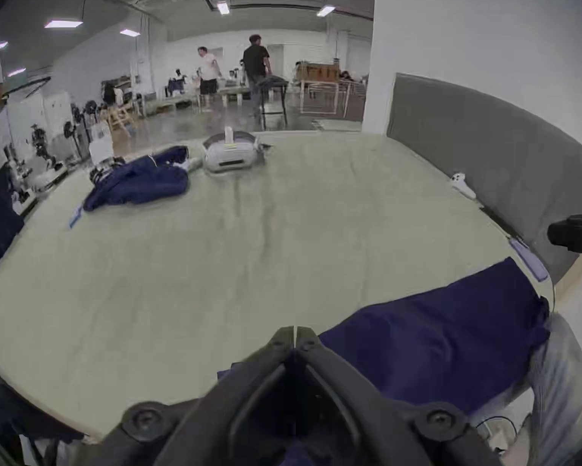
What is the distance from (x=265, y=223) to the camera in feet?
1.447

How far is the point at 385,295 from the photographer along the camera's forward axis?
0.313 metres

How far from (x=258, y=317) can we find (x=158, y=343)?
154 mm

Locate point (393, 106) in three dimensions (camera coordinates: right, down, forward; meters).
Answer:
(0.562, -0.712, 0.983)

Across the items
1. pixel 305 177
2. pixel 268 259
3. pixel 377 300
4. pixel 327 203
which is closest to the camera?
pixel 377 300

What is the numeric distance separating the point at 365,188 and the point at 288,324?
0.433 m

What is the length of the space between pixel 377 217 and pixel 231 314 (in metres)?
0.366

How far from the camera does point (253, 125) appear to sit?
3253mm

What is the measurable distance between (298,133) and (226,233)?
76.2cm

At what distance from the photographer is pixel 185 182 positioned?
550 millimetres

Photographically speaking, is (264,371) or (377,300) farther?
(377,300)

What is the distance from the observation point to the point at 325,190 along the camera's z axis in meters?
0.551

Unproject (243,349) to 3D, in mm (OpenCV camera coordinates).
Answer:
(-63, 151, 250)

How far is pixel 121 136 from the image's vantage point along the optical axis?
11.211 feet

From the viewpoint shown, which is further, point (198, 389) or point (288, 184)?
point (288, 184)

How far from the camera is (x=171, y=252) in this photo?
37.5cm

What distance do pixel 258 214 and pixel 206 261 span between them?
15.8 cm

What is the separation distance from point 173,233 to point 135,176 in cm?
31.5

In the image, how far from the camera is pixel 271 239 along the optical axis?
0.407 meters

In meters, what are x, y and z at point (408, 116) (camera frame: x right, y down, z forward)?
(0.587, -0.594, 0.882)

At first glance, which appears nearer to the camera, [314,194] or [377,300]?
[377,300]

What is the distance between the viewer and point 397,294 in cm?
31.3

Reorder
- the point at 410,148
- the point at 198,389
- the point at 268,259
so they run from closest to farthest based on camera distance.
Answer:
the point at 198,389 < the point at 268,259 < the point at 410,148
